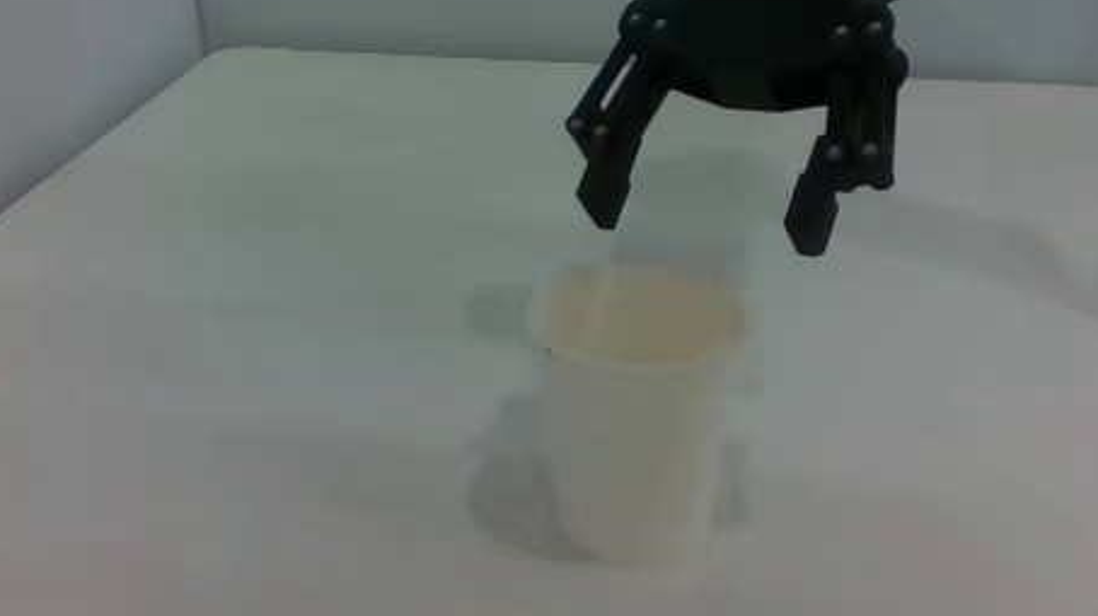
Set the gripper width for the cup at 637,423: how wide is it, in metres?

0.063 m

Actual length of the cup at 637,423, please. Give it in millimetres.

98 mm

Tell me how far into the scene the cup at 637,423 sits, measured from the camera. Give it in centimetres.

45.1 cm

